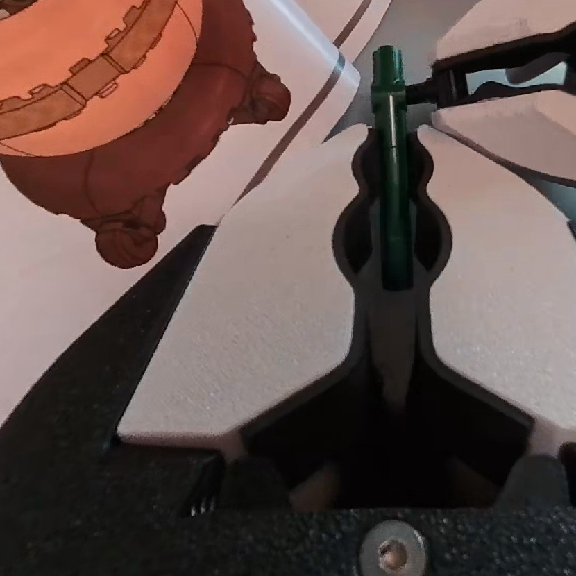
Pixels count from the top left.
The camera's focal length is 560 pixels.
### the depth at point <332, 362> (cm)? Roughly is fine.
I'd say 8 cm.

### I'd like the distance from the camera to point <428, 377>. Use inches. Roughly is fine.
Somewhere near 3 in.

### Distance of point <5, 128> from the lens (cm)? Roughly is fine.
Depth: 10 cm.

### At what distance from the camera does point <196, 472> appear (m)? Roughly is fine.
Looks like 0.07 m.

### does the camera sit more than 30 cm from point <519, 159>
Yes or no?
No

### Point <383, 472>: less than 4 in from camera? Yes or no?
No

